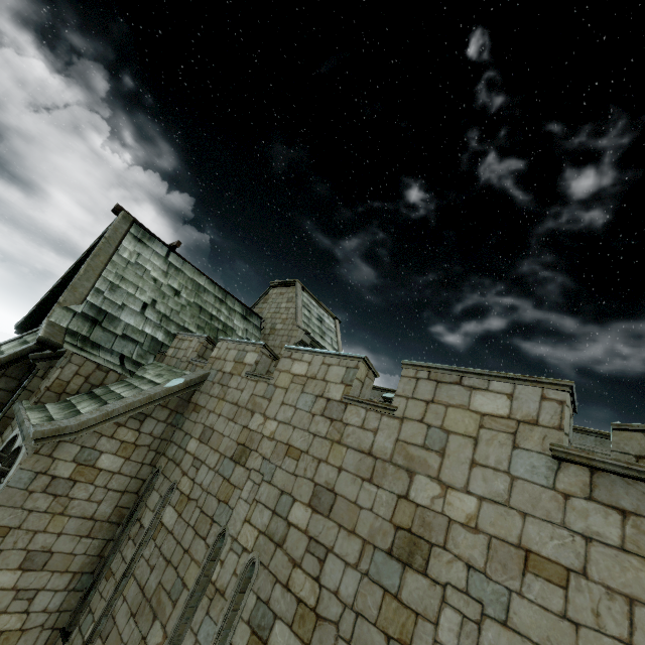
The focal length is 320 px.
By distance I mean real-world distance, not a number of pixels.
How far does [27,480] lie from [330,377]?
663 centimetres

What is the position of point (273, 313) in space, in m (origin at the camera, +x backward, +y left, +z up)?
(-18.94, 2.87, 0.50)

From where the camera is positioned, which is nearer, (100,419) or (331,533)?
(331,533)

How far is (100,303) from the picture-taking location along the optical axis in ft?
37.1

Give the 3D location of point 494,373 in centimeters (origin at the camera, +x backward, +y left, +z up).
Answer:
(-465, -248, -73)

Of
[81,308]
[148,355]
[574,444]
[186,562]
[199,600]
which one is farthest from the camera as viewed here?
[574,444]

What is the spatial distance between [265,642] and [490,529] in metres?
3.55

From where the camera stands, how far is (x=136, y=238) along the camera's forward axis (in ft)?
45.7

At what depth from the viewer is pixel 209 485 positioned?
686 centimetres

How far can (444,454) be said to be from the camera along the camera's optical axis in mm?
4488

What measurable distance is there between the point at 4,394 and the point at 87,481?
14.8ft

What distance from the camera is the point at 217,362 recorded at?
940cm

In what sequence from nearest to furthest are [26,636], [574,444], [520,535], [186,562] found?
[520,535] → [186,562] → [26,636] → [574,444]

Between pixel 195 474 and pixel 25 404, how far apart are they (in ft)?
18.3

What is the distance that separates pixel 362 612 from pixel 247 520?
2563mm

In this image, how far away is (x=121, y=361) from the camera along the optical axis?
35.8ft

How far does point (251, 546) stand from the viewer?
18.0 ft

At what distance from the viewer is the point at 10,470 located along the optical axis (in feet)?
22.4

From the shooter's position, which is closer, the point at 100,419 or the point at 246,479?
the point at 246,479

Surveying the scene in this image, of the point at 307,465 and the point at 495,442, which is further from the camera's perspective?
the point at 307,465

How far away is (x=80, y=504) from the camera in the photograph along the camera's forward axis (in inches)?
289

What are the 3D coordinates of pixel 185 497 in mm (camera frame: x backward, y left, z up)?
(-7094, 3004, -3846)

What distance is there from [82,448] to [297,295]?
490 inches
